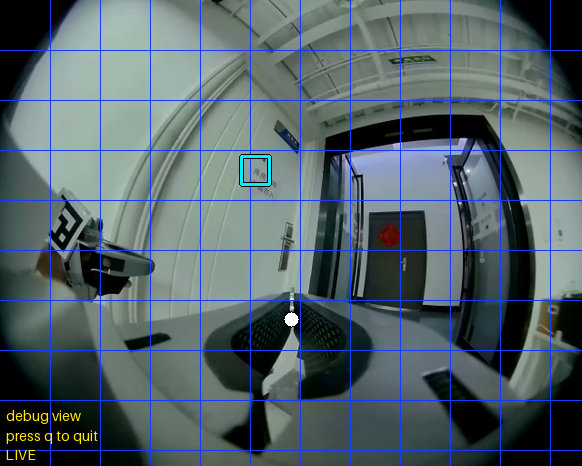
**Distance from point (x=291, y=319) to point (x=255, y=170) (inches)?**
My estimate is 29.5 inches.

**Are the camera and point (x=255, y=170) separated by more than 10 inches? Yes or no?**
yes

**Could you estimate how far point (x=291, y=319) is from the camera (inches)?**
Maybe 3.9 inches.

